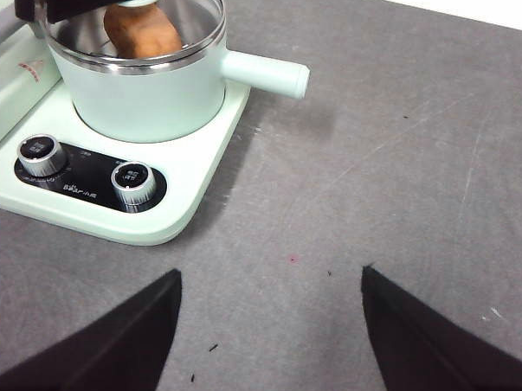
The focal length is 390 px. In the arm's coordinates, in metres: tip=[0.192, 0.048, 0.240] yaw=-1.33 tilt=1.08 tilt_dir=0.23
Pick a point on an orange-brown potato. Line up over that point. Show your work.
Orange-brown potato: at (141, 28)
Spot straight below the gripper: below the picture
Error right in the picture: about -0.113 m
Error up in the picture: about 0.271 m
Picture right, in the arm's axes = (cos(yaw), sin(yaw)) = (cos(-1.33), sin(-1.33)) = (0.238, -0.971)
Picture up, in the arm's axes = (-sin(yaw), cos(yaw)) = (0.971, 0.238)
Move = error right * picture right + error up * picture up = -0.113 * (0.238, -0.971) + 0.271 * (0.971, 0.238) = (0.236, 0.174) m
New position = tip + move = (0.192, 0.048) + (0.236, 0.174) = (0.428, 0.222) m
Length of the move = sqrt(0.236^2 + 0.174^2) = 0.293 m
Lined up before the move (within 0.02 m)? 0.293 >= 0.02, so no
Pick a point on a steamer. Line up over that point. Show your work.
Steamer: at (138, 94)
Spot straight below the gripper: below the picture
Error right in the picture: about -0.109 m
Error up in the picture: about 0.212 m
Picture right, in the arm's axes = (cos(yaw), sin(yaw)) = (cos(-1.33), sin(-1.33)) = (0.238, -0.971)
Picture up, in the arm's axes = (-sin(yaw), cos(yaw)) = (0.971, 0.238)
Move = error right * picture right + error up * picture up = -0.109 * (0.238, -0.971) + 0.212 * (0.971, 0.238) = (0.180, 0.156) m
New position = tip + move = (0.192, 0.048) + (0.180, 0.156) = (0.372, 0.204) m
Length of the move = sqrt(0.180^2 + 0.156^2) = 0.238 m
Lined up before the move (within 0.02 m)? 0.238 >= 0.02, so no
